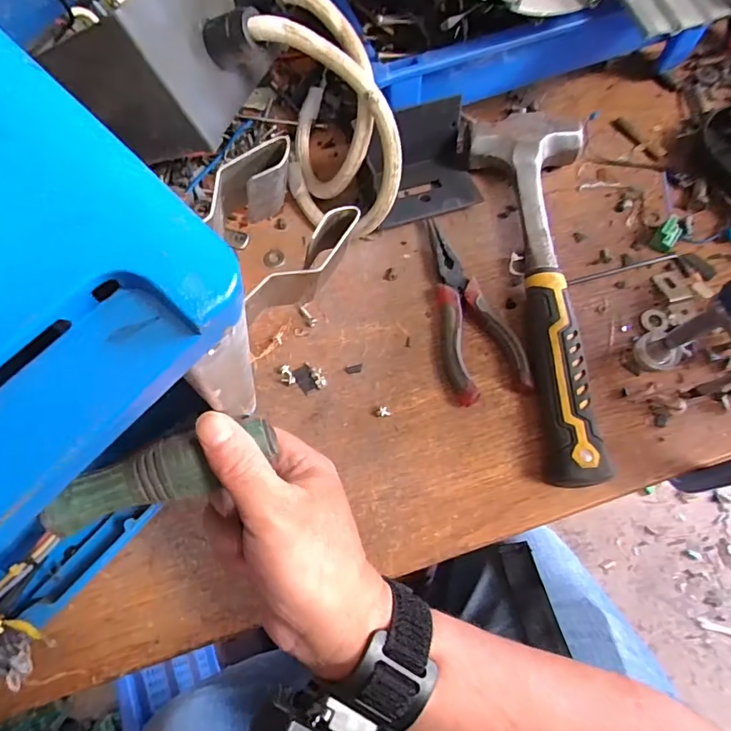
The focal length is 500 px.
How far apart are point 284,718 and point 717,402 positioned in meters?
0.34

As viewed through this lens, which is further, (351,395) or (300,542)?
(351,395)

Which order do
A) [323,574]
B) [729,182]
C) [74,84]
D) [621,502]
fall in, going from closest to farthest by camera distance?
[323,574], [74,84], [729,182], [621,502]

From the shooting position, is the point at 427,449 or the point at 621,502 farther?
the point at 621,502

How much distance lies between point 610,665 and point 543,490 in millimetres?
210

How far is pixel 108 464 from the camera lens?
234 millimetres

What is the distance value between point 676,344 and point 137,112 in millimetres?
384

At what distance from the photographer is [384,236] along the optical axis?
41.2 centimetres

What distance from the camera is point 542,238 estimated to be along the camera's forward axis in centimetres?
38.6

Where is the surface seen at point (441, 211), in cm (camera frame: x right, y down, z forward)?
(6.2, -12.5, 40.7)

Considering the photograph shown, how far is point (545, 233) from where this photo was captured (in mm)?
386

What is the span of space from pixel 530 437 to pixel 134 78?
335 mm

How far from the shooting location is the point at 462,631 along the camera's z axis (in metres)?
0.24

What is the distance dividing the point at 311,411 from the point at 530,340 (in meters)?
0.17

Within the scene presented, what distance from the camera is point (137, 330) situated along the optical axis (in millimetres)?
107

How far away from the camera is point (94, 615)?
308 mm

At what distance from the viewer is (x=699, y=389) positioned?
347 mm

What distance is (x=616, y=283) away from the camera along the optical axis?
0.39m

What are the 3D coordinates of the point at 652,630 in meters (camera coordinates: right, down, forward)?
(0.494, 0.457, 0.848)

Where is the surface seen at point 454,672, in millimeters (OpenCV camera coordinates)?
(40, 137, 218)

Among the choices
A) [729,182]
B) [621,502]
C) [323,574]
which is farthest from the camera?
[621,502]

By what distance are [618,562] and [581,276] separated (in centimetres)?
71.2

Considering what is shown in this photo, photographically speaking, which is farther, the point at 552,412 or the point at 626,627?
the point at 626,627
